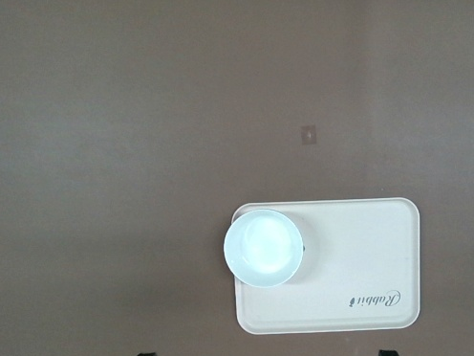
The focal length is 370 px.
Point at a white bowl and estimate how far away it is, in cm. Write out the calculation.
Position in the image: (264, 242)
Opposite edges: (224, 248), (303, 248)
Apparent size = 303 - 224 = 79 px
Physical size ≈ 12.0 cm
Distance = focal length * physical size / apparent size = 370 * 12.0 / 79 = 56.2 cm
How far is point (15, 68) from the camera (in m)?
0.581
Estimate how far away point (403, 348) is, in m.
0.633
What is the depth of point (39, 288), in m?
0.615
